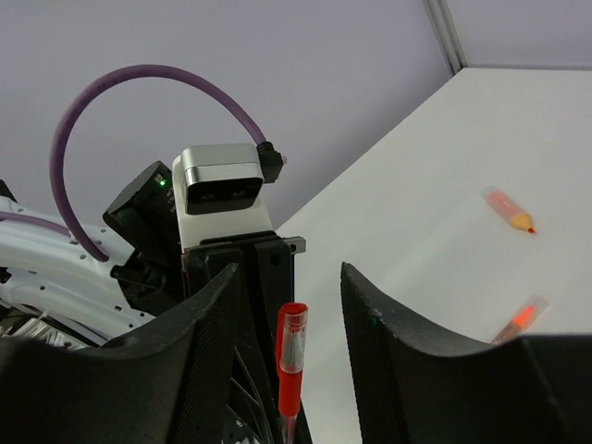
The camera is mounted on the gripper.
(1) Say whether pixel (211, 135) is located less than 30 centimeters from the camera that shot this.
Solution: No
(2) Estimate depth: pixel (561, 284). I need it in centimetres.
Solution: 38.0 centimeters
(3) Camera-to-pixel (174, 385) range? I need it in centimetres.
Solution: 6.7 centimeters
(4) Pixel (145, 30) vs pixel (579, 202): is the first one farther from the camera?
Solution: Yes
